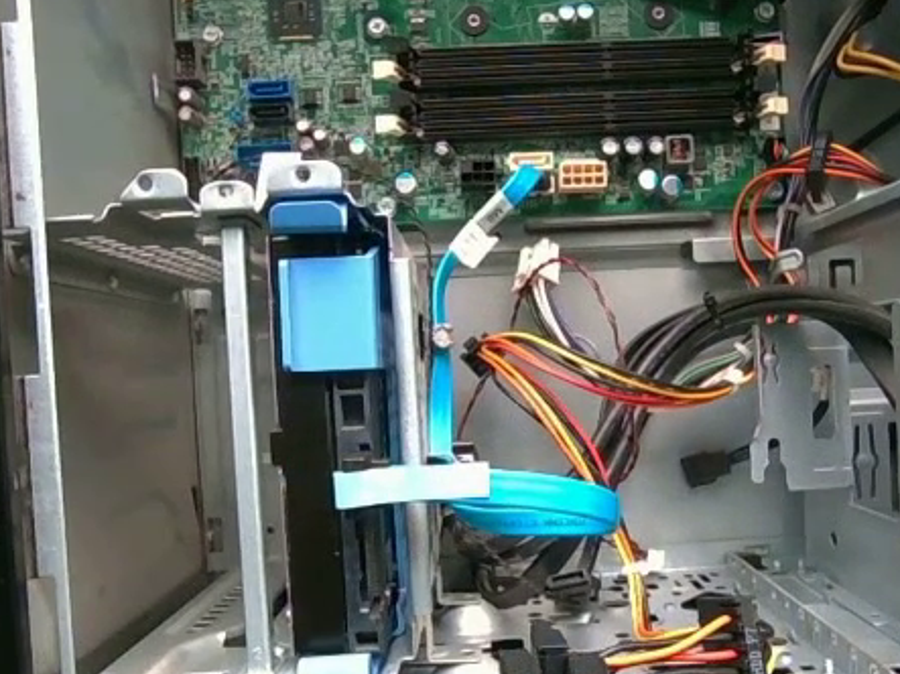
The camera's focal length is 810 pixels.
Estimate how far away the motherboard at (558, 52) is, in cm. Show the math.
True size: about 23.1 cm
Edges: (177, 52), (766, 52)
Size in the image = 766 - 177 = 589 px
Distance = focal length * true size / size in the image = 810 * 23.1 / 589 = 31.8 cm
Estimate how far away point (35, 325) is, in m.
0.178
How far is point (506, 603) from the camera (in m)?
0.288
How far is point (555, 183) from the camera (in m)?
0.322
